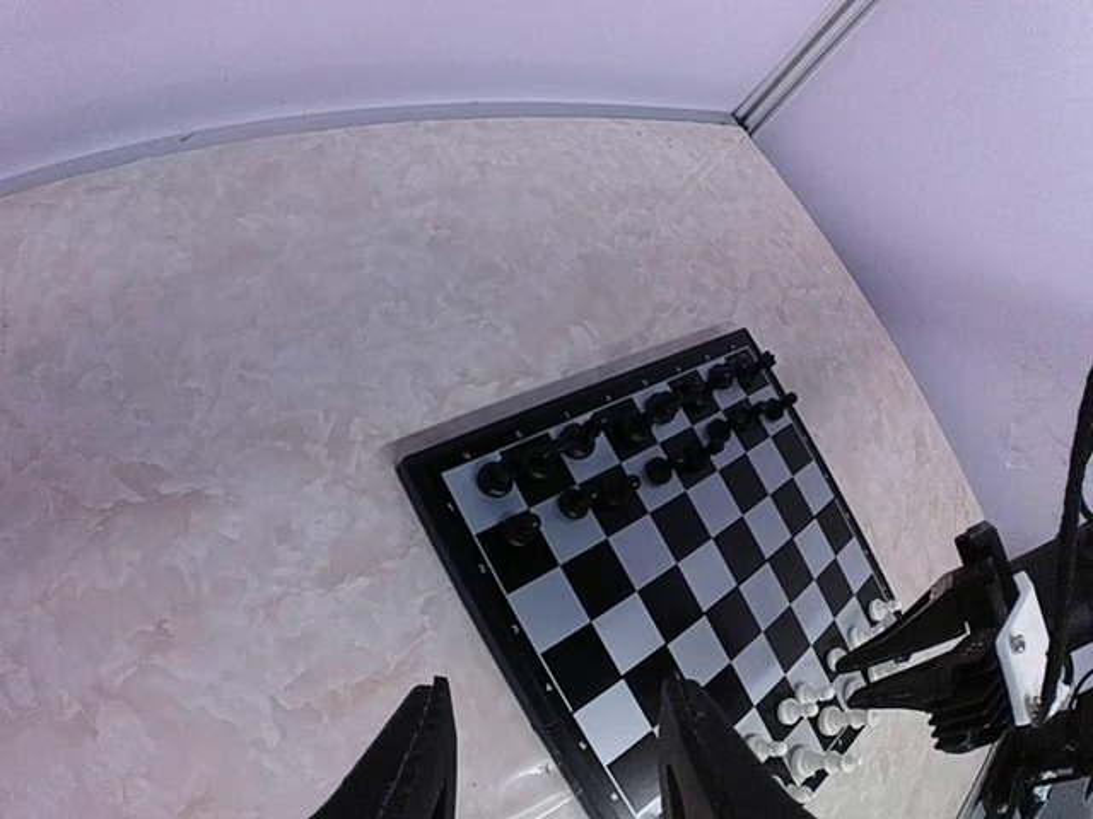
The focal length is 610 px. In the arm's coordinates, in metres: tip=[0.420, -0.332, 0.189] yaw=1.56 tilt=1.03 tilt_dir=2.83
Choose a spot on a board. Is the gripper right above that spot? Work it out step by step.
Board: at (730, 572)
Where the gripper would land: (377, 709)
Offset right in the picture ≈ 0.190 m
Offset up in the picture ≈ 0.074 m
Picture right, in the arm's axes = (cos(yaw), sin(yaw)) = (cos(1.56), sin(1.56)) = (0.011, 1.000)
Picture up, in the arm's axes = (-sin(yaw), cos(yaw)) = (-1.000, 0.011)
Move = offset right × picture right + offset up × picture up = 0.190 × (0.011, 1.000) + 0.074 × (-1.000, 0.011) = (-0.072, 0.191) m
New position = tip + move = (0.420, -0.332) + (-0.072, 0.191) = (0.348, -0.141) m
Length of the move = √((-0.072)² + 0.191²) = 0.204 m
Lined up (within 0.02 m)? 0.204 ≥ 0.02, so no
